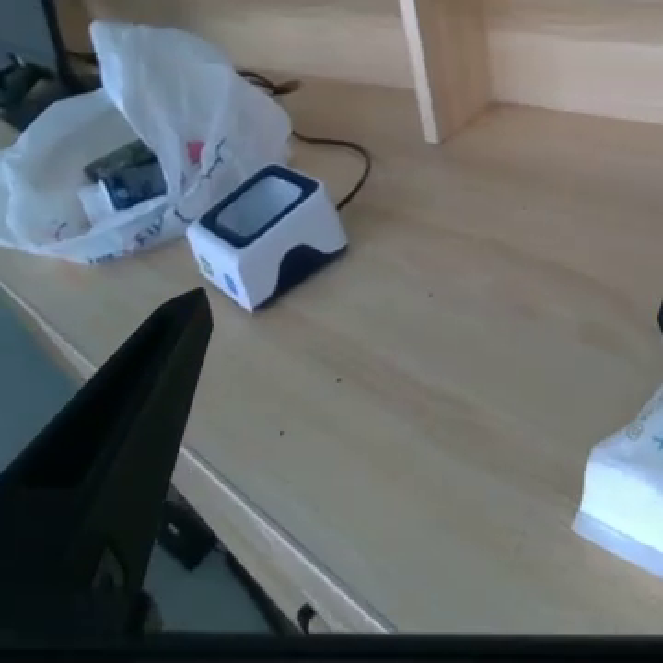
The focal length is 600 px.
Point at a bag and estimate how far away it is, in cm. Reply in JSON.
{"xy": [174, 100], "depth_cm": 56.2}
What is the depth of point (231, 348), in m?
0.44
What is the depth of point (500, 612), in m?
0.28
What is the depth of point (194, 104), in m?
0.56
